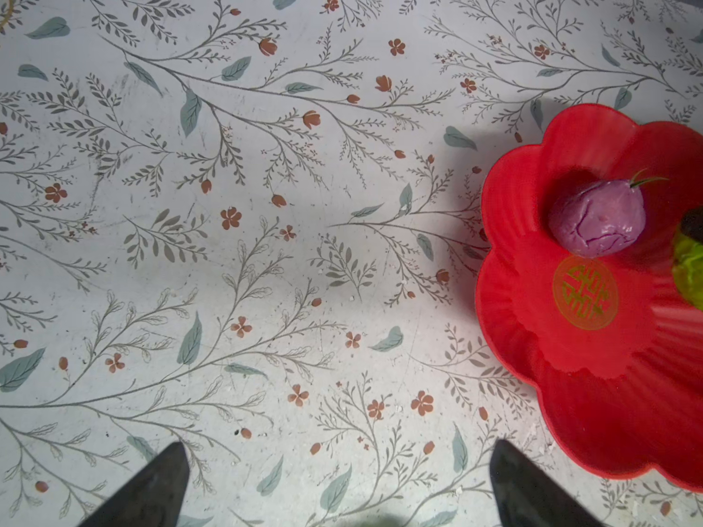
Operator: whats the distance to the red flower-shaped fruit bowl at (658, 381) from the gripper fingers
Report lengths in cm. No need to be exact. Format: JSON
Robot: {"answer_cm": 30}
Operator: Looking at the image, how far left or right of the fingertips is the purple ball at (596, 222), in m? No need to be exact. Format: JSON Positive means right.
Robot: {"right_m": 0.19}
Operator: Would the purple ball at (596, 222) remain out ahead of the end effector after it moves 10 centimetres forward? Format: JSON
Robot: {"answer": true}
